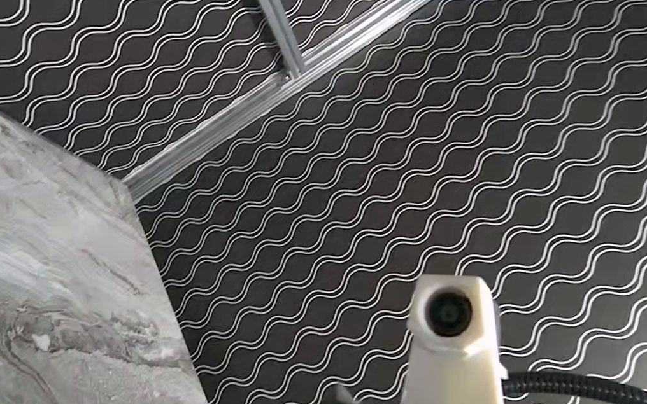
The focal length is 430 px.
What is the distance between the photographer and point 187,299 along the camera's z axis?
30.06 inches

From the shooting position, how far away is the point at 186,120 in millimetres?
802

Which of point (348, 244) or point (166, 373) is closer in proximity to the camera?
point (166, 373)

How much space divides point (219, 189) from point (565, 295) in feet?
1.952

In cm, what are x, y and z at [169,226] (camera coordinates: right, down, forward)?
(-30.4, 4.5, 81.9)

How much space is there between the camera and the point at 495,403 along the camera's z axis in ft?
0.593

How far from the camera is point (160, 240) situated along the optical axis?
81.5 cm

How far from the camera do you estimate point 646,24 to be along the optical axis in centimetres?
69.6

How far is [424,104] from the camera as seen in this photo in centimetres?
75.4

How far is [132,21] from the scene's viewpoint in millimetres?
596

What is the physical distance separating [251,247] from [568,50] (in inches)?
23.95

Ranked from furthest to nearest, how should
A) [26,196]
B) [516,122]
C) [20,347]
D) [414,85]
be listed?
1. [414,85]
2. [516,122]
3. [26,196]
4. [20,347]

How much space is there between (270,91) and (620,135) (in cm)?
57.7

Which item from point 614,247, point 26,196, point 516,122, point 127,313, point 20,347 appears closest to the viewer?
point 20,347

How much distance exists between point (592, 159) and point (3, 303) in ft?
2.525

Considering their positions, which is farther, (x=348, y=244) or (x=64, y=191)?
(x=348, y=244)

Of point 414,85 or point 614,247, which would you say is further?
point 414,85

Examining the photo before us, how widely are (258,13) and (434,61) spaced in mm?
315

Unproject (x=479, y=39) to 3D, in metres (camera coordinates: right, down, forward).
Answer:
(0.266, -0.263, 0.763)

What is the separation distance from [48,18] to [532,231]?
718 millimetres

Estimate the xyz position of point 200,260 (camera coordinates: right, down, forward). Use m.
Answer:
(-0.232, 0.102, 0.781)

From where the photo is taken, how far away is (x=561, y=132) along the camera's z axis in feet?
2.234

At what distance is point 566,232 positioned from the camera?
63.8 centimetres
